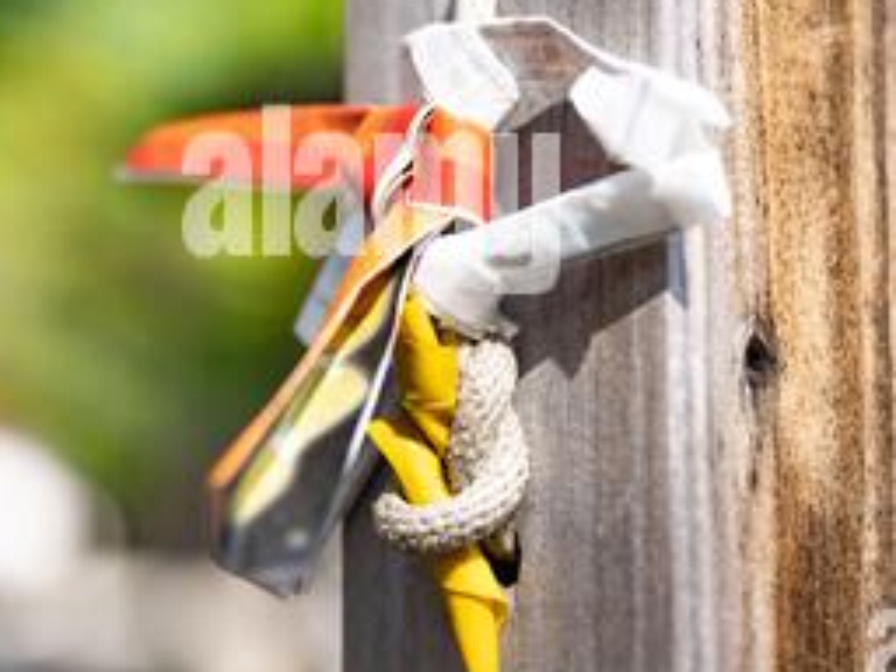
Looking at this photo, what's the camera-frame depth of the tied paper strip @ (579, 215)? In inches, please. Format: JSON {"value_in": 18.0}
